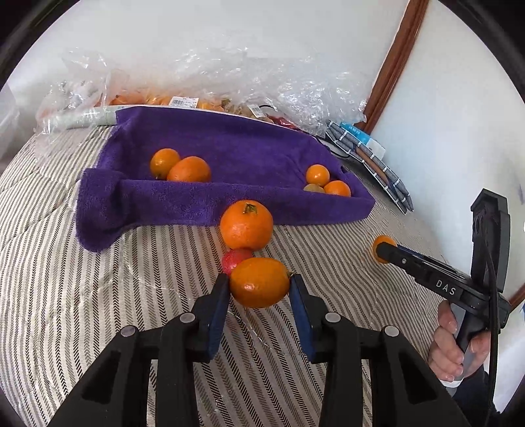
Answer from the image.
1. depth from camera for the stem at [250, 208]
I need it in inches. No need to be exact. Format: JSON
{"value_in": 6}
2. Tell me the distance from the viewpoint to the purple towel tray at [230, 197]. I need it in inches. No need to be exact. Format: JSON
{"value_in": 6}
3. I want to know how far the orange at [259, 282] is from the camera. I need it in inches. No need to be exact. Format: JSON
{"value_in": 4}
4. is the orange at [259, 282] over 0.7 inches wide
Format: JSON
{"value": true}
